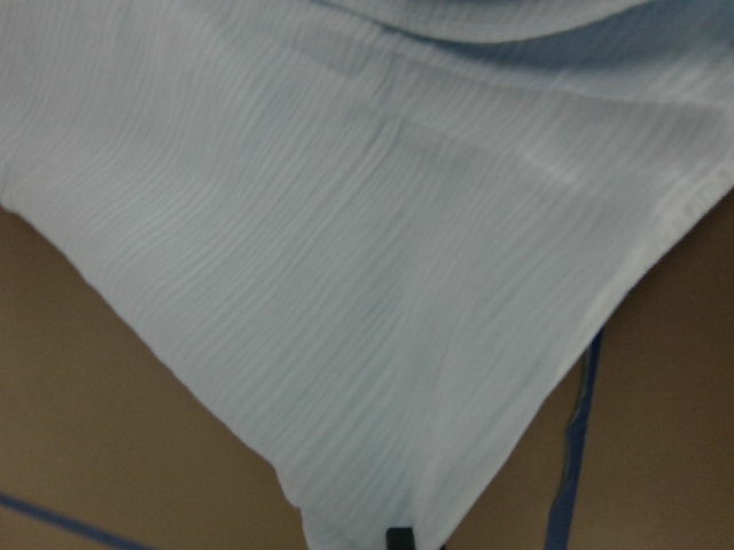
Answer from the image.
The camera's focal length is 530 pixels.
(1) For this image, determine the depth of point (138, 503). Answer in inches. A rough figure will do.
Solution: 13 in
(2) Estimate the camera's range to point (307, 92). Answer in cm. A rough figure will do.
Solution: 26 cm
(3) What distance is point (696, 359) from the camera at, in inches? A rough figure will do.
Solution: 9 in
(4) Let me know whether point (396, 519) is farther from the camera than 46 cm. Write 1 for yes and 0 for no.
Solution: 0
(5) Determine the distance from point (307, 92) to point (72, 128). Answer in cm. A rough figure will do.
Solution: 15 cm
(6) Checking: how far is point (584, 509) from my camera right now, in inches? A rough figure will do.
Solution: 10 in
